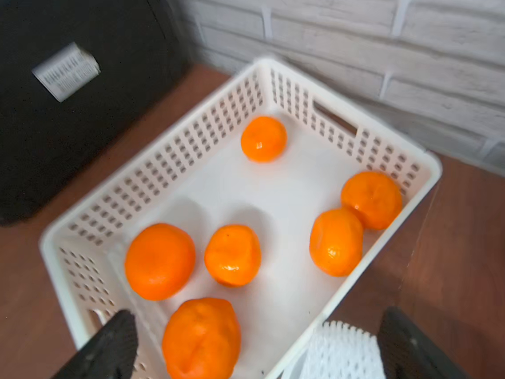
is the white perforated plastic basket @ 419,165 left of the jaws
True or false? False.
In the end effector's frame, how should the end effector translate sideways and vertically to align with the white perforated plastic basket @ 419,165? 6.2 in right; 2.1 in down.
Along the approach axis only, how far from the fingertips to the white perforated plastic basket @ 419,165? Roughly 7.9 in.
